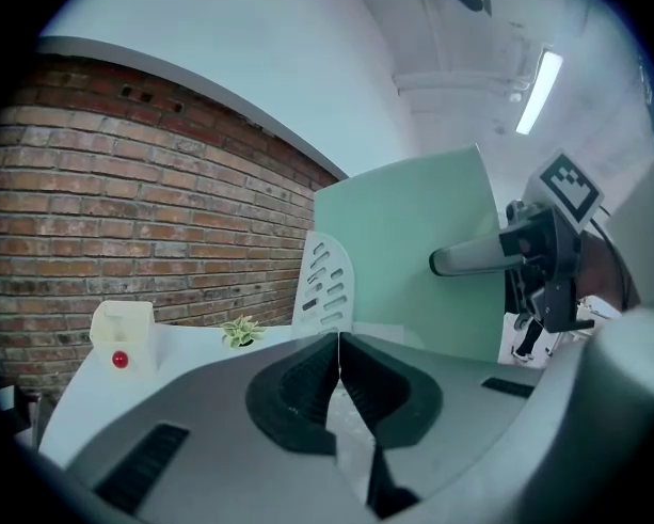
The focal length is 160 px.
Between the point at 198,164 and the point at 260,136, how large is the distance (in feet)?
0.920

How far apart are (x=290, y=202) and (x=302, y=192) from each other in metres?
0.095

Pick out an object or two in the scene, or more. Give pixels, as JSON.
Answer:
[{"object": "folder", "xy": [416, 263]}, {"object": "file holder", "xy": [327, 283]}]

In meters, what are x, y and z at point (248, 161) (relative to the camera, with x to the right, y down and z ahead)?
(-0.319, -0.395, 0.541)

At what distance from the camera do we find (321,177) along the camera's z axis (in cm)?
89.0

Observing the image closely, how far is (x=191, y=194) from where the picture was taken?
426 mm

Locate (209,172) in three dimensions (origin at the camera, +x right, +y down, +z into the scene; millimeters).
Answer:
(-415, -308, 448)

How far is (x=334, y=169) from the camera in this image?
0.814m

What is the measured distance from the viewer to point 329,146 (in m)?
0.684

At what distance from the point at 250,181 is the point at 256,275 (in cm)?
42.0

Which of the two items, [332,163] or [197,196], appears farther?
[332,163]

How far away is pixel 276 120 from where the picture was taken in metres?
0.442

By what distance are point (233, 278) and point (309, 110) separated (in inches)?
31.13

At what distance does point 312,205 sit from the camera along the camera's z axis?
2.953 feet

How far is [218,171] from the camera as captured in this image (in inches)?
18.48

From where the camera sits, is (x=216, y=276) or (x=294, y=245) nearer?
(x=216, y=276)

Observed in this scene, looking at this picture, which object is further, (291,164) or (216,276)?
(291,164)

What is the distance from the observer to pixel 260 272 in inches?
29.42
